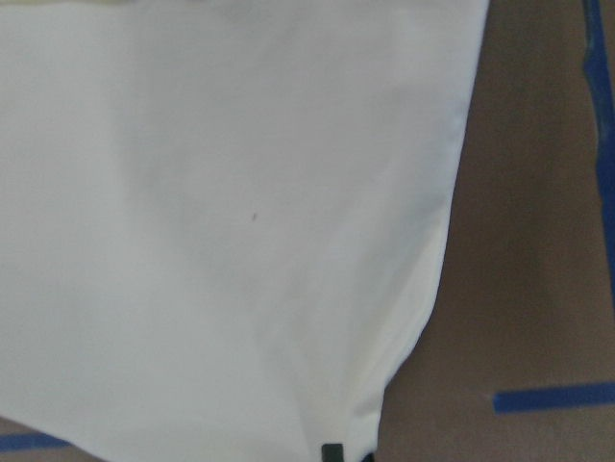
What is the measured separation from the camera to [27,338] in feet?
0.786

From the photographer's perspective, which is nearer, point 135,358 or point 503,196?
point 503,196

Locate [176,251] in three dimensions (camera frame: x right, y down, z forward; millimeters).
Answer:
(-65, 11, 218)

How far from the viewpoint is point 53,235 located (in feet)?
0.759

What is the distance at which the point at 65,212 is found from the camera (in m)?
0.229

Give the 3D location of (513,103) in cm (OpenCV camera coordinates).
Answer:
(8.7, -5.3, 18.8)

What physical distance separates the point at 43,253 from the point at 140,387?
0.087 metres

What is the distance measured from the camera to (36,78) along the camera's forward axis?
225mm

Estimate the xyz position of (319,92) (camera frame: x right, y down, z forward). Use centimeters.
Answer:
(0.5, -6.1, 19.9)

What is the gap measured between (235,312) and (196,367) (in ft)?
0.116

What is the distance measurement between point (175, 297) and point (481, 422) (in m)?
0.155

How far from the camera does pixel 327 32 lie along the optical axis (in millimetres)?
196

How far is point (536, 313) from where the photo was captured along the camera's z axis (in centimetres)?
19.4

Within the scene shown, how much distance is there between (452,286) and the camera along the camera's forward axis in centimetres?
19.9

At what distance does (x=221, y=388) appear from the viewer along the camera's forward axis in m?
0.214

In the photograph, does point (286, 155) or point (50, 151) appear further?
point (50, 151)

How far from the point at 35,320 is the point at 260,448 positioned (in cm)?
13.9

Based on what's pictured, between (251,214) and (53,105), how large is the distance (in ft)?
0.383

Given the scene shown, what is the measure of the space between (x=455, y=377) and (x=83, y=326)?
0.188 meters

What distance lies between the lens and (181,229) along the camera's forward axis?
0.712 feet
